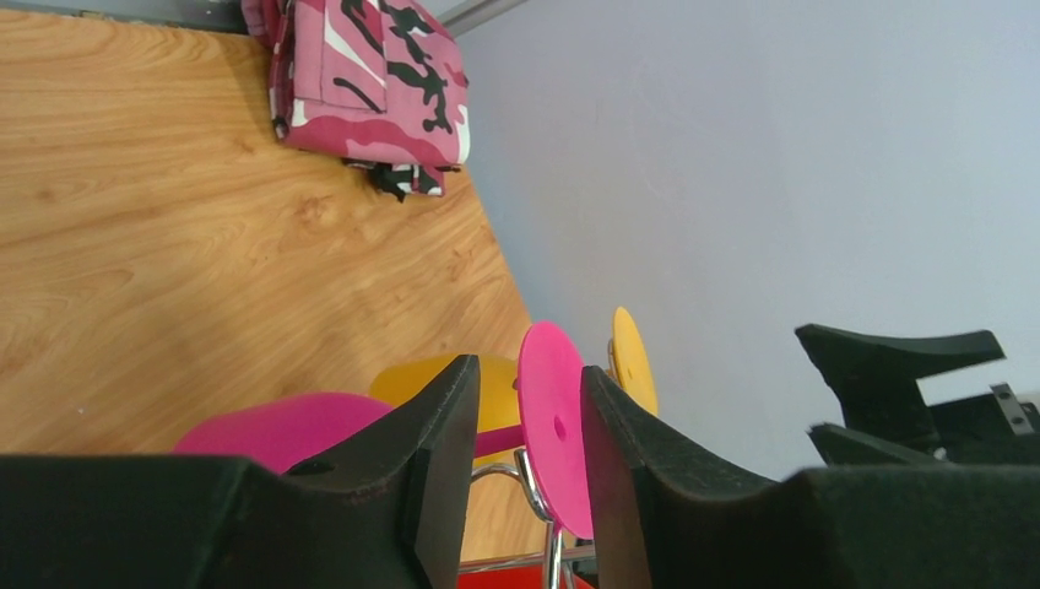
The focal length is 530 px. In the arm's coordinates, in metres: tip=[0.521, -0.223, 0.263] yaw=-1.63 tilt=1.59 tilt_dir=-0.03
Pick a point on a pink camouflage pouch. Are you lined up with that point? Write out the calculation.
Pink camouflage pouch: at (369, 82)
Spot straight below the gripper: (62, 510)
Gap right in the picture: about 0.010 m
Gap up in the picture: about 0.371 m
Picture right, in the arm's axes = (cos(yaw), sin(yaw)) = (cos(-1.63), sin(-1.63)) = (-0.059, -0.998)
Picture up, in the arm's axes = (-sin(yaw), cos(yaw)) = (0.998, -0.059)
Move = gap right * picture right + gap up * picture up = 0.010 * (-0.059, -0.998) + 0.371 * (0.998, -0.059) = (0.370, -0.032) m
Goal = tip + move = (0.521, -0.223) + (0.370, -0.032) = (0.891, -0.255) m
Length of the move = sqrt(0.370^2 + (-0.032)^2) = 0.371 m
Lined up (within 0.02 m)? 0.371 >= 0.02, so no
